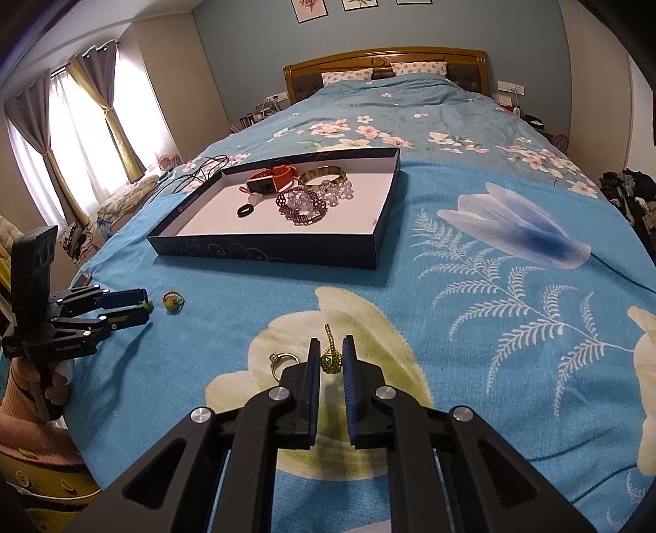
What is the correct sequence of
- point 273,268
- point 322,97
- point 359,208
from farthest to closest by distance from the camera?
point 322,97
point 359,208
point 273,268

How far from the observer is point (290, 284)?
0.194m

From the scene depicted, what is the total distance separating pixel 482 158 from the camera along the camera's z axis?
47.5 centimetres

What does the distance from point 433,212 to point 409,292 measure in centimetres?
10.2

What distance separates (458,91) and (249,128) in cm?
141.5

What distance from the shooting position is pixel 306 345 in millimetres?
154

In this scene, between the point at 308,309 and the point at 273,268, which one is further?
the point at 273,268

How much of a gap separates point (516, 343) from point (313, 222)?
8.04 inches

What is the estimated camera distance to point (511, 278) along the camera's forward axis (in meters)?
0.150

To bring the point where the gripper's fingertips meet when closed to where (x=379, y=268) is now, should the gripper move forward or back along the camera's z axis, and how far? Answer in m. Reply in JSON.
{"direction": "forward", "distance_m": 0.056}

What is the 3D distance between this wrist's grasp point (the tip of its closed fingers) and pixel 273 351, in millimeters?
46

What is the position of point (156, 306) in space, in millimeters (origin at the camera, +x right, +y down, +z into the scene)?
(-179, 23, 215)

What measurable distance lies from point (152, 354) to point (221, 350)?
77 millimetres

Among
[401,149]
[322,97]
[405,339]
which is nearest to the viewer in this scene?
[405,339]

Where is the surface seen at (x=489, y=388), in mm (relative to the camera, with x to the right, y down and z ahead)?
(85, 56, 106)

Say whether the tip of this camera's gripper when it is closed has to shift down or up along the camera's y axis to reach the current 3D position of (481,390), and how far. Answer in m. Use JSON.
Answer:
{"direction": "down", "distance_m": 0.020}

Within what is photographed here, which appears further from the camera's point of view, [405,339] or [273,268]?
[273,268]

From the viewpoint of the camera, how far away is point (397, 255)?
0.191 meters

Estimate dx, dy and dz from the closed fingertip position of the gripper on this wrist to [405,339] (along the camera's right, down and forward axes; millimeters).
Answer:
(43, -4, 12)

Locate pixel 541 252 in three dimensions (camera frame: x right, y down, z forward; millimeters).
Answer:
(179, -27, 155)

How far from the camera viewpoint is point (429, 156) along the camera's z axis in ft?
1.578

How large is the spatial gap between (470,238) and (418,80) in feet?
6.013

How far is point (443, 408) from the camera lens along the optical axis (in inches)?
4.21

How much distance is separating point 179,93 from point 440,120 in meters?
2.507

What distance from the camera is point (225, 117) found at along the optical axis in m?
2.312

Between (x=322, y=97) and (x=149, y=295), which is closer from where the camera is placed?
(x=149, y=295)

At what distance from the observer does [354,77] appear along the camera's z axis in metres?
1.494
